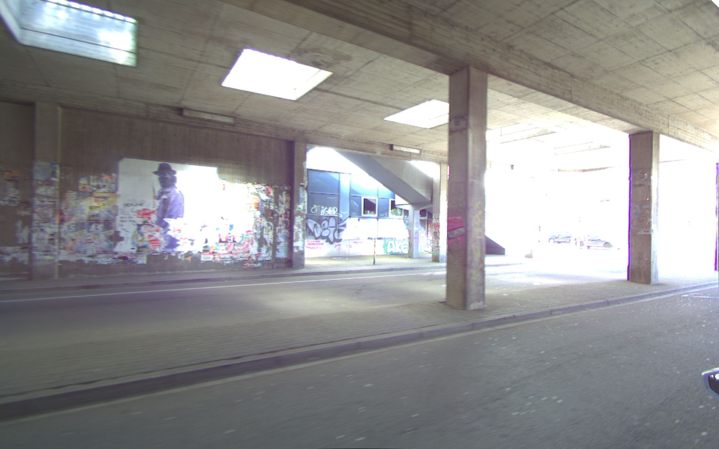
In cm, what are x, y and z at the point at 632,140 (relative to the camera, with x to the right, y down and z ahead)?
(758, -234, 1035)

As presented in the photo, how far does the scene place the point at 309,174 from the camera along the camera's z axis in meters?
17.6

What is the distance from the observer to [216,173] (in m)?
12.1

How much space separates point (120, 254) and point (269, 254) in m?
4.41

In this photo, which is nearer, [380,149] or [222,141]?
[222,141]

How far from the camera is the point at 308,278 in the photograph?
11.0m

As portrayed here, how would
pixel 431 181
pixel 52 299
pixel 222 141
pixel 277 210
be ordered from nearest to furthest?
1. pixel 52 299
2. pixel 222 141
3. pixel 277 210
4. pixel 431 181

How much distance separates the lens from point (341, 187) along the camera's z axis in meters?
18.5

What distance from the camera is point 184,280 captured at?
34.2 feet

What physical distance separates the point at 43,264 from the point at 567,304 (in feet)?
41.0

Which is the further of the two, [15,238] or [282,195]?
[282,195]

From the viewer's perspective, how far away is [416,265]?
49.2ft

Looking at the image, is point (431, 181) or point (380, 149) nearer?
point (380, 149)

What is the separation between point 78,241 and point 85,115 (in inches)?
133

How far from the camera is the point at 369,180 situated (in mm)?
19434

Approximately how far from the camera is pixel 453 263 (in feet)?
21.3

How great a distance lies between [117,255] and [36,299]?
11.0 feet

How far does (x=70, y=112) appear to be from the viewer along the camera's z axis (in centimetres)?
1013

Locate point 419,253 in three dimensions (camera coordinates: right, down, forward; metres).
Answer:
(3.13, 1.36, 20.23)

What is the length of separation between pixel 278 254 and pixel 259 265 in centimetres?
78

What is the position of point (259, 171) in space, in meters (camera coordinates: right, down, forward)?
(-3.58, -1.88, 12.85)

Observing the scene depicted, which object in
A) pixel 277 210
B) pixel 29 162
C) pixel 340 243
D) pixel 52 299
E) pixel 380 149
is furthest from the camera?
pixel 340 243

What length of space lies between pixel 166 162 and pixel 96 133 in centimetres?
185
